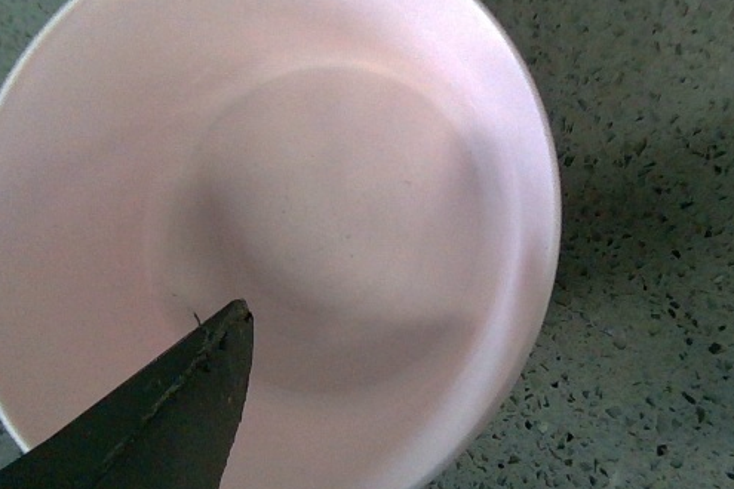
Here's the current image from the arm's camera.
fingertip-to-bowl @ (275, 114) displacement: left: 5.1cm, up: 1.1cm and forward: 6.0cm
